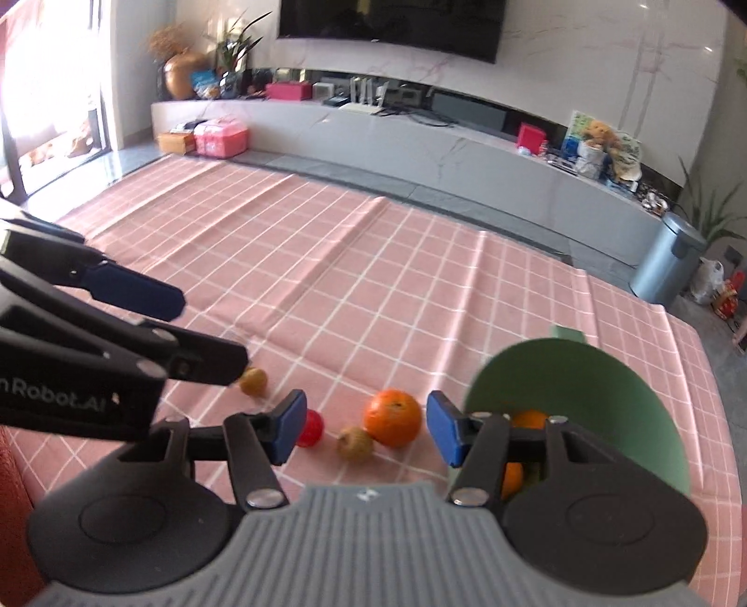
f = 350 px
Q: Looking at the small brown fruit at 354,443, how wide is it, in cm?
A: Around 2.5 cm.
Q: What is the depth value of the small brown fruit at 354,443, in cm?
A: Around 22.6 cm.
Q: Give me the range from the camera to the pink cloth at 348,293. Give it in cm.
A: Around 37.0 cm.
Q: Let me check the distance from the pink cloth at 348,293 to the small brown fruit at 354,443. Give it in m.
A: Around 0.181 m.
